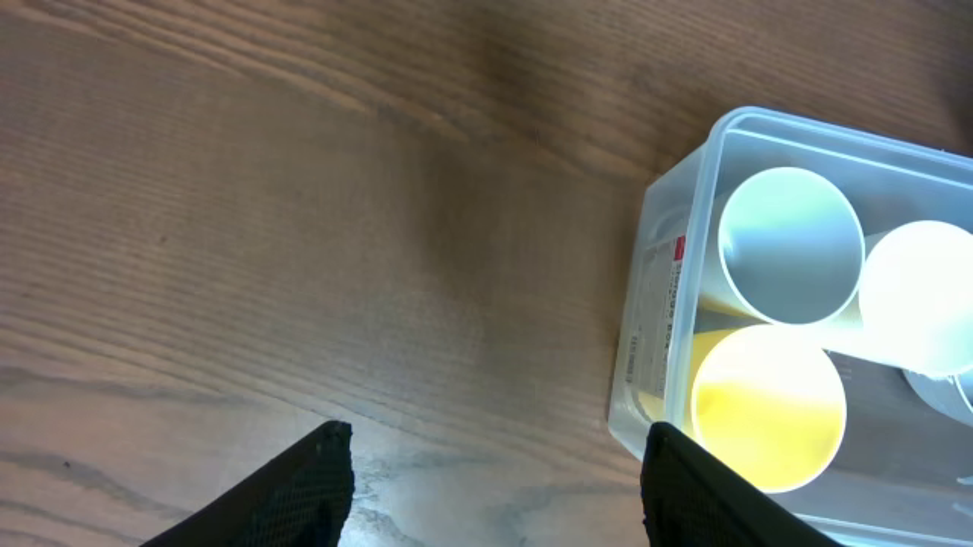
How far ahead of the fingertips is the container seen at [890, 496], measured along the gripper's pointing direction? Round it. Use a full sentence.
Measured along the approach axis, the fingertips are short of the container seen at [890, 496] by 6 in.
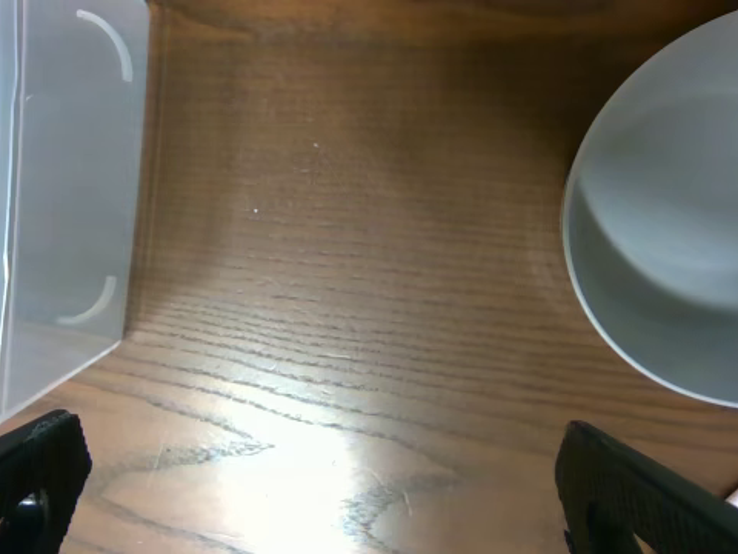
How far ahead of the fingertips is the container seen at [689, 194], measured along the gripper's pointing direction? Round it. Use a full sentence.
Measured along the approach axis, the fingertips are short of the container seen at [689, 194] by 4 in.
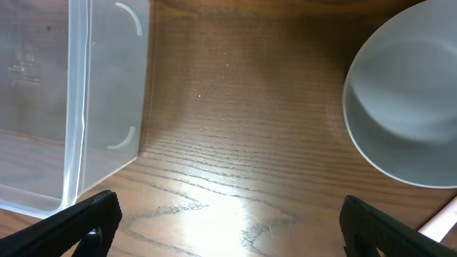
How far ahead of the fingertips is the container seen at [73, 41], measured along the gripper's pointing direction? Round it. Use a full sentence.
Measured along the approach axis, the fingertips are short of the container seen at [73, 41] by 3 in.
